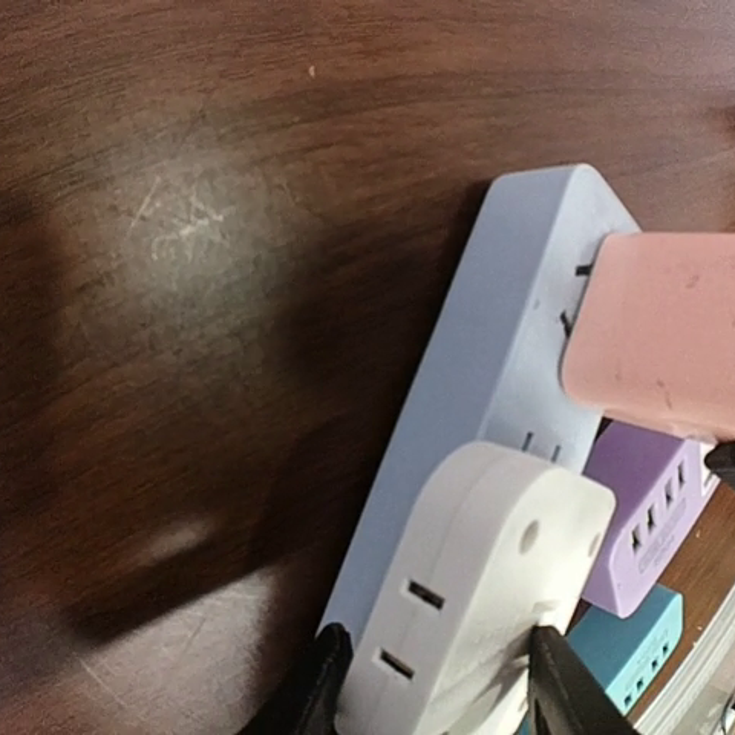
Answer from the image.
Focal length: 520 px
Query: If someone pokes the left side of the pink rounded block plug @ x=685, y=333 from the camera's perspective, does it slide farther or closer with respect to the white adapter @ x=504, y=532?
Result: farther
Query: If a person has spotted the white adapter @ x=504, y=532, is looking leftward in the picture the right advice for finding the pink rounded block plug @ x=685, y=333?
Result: no
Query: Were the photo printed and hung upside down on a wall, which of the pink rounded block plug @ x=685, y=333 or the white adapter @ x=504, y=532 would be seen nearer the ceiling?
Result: the white adapter
